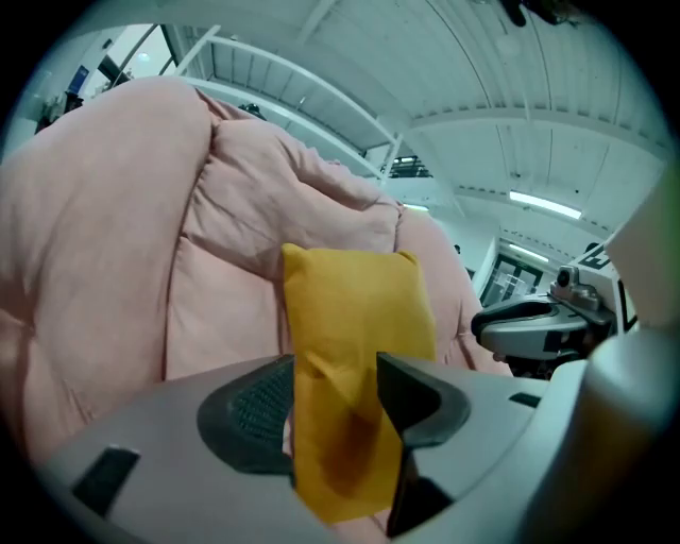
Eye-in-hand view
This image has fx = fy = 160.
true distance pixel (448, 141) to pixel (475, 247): 280.7 cm
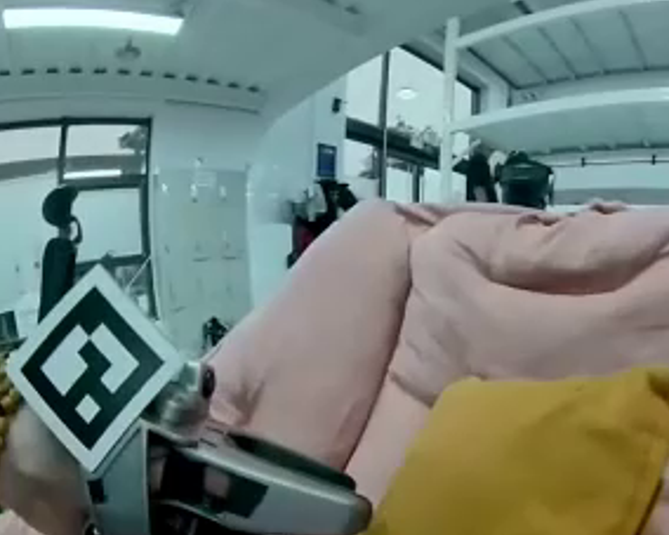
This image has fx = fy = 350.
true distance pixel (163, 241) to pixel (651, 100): 408.5 cm
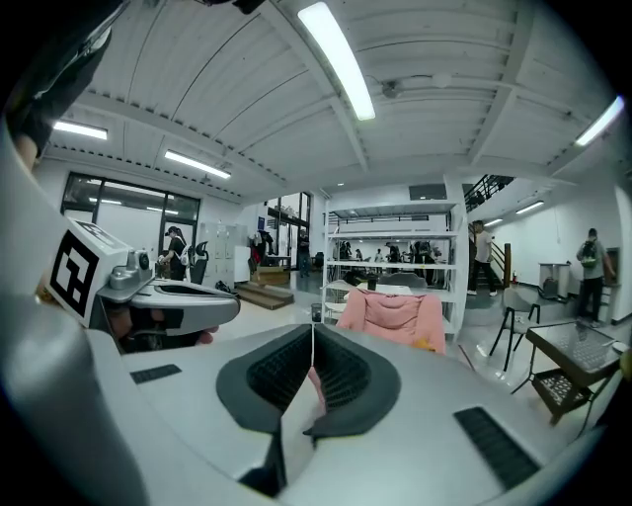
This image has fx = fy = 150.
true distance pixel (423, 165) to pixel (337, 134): 163.8 cm
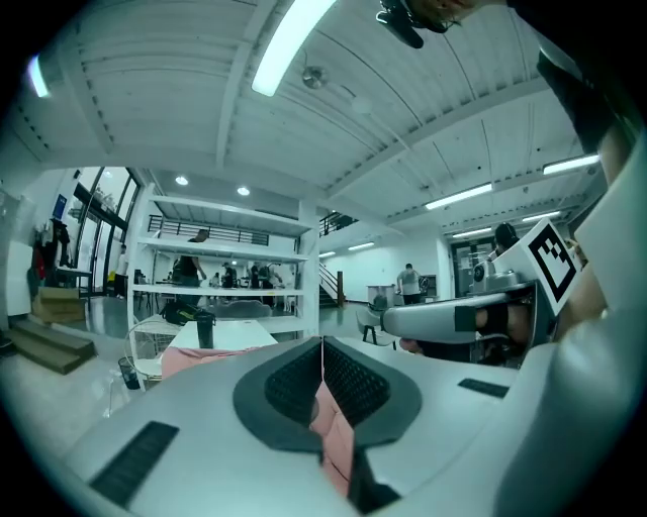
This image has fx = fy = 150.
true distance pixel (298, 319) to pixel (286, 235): 130.9 cm
